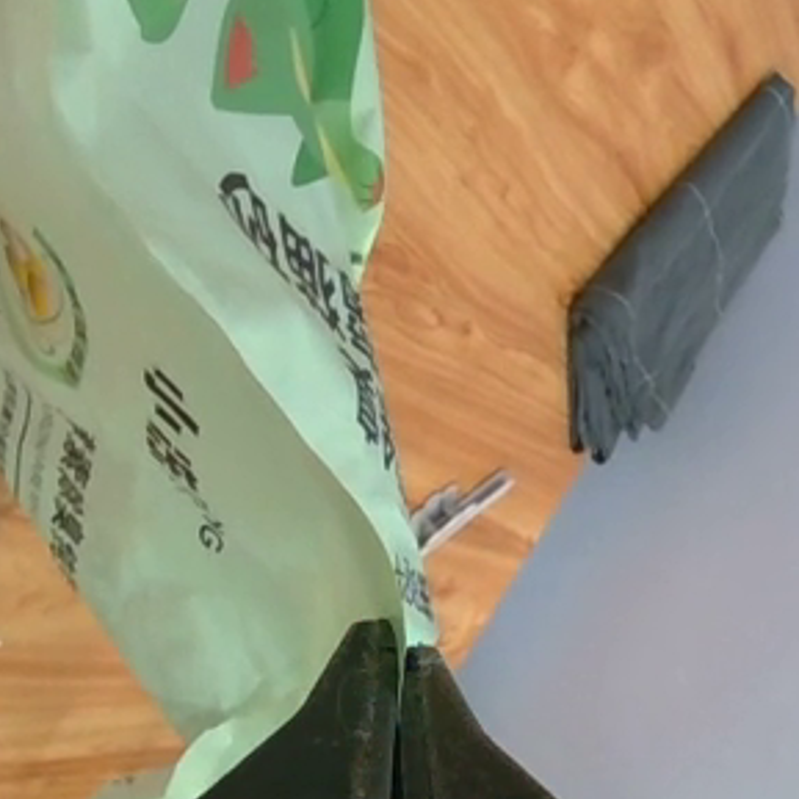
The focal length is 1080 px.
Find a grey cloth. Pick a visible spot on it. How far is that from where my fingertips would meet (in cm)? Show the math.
Where the fingertips would meet: at (396, 658), depth ≈ 14.9 cm
Grey cloth: at (651, 305), depth ≈ 74.7 cm
Forward = object depth - fingertip depth = 74.7 - 14.9 = 59.8 cm
Right of the fingertips ≈ 17.3 cm
Down from the fingertips ≈ -17.0 cm
Straight-line distance = sqrt(forward^2 + right^2 + down^2) = sqrt(59.8^2 + 17.3^2 + (-17.0)^2) = 64.5 cm
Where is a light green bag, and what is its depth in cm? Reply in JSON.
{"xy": [111, 45], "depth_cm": 14.4}
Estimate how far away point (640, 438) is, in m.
0.908
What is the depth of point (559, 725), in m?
0.904
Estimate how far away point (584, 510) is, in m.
0.920
